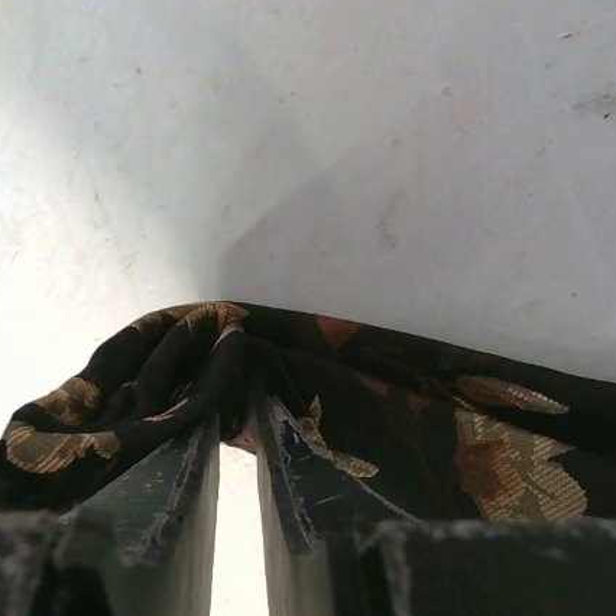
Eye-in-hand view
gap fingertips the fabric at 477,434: 5.5 cm
